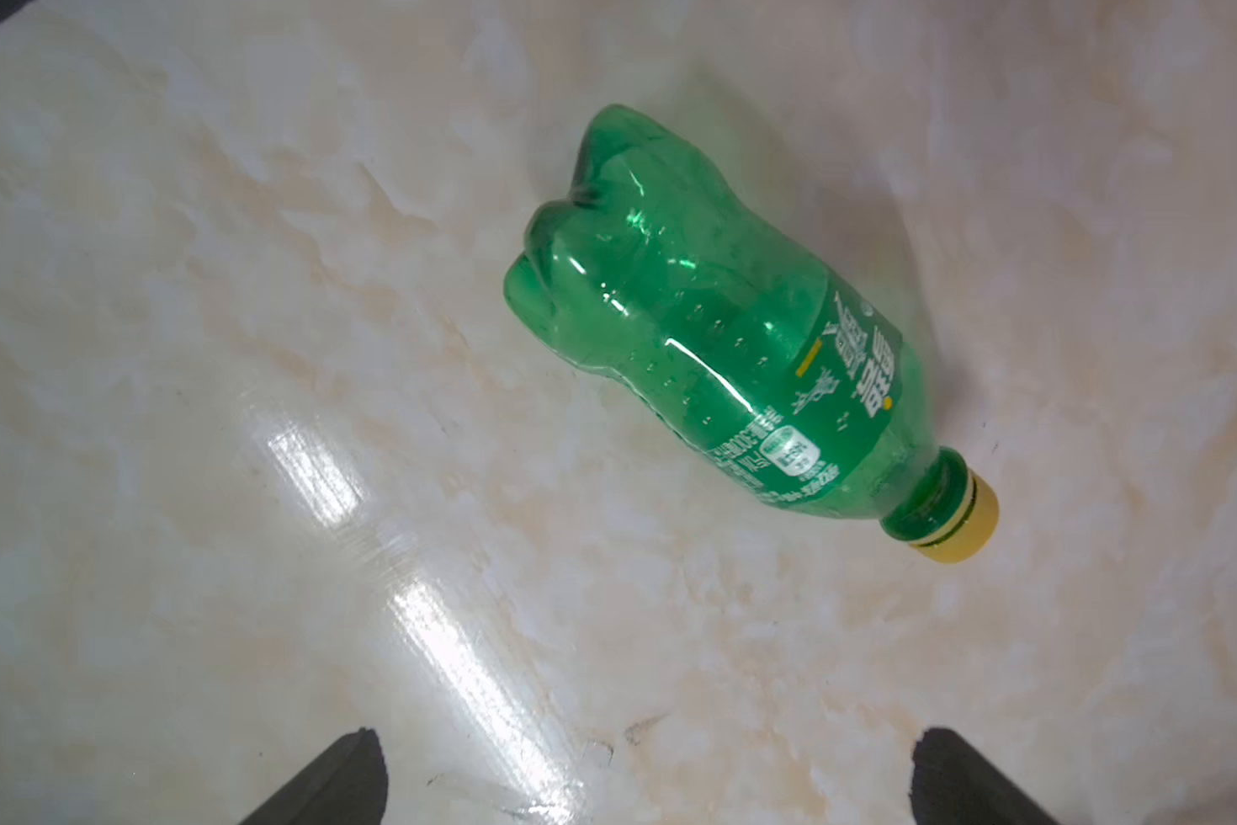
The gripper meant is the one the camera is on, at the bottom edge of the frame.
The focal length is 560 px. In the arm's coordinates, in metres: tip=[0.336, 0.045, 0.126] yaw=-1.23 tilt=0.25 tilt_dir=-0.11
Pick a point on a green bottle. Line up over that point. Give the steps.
Green bottle: pixel (659, 285)
Going straight down, the gripper lands at: (601, 510)
Offset right in the image ≈ 0.013 m
Offset up in the image ≈ 0.074 m
Image right, in the arm's axes = (cos(yaw), sin(yaw)) = (cos(-1.23), sin(-1.23)) = (0.334, -0.942)
Image up, in the arm's axes = (-sin(yaw), cos(yaw)) = (0.942, 0.334)
Move = offset right × image right + offset up × image up = 0.013 × (0.334, -0.942) + 0.074 × (0.942, 0.334) = (0.074, 0.012) m
New position = tip + move = (0.336, 0.045) + (0.074, 0.012) = (0.410, 0.057) m
Distance to move = √(0.074² + 0.012²) = 0.075 m
Lined up before moving (within 0.02 m)? 0.075 ≥ 0.02, so no
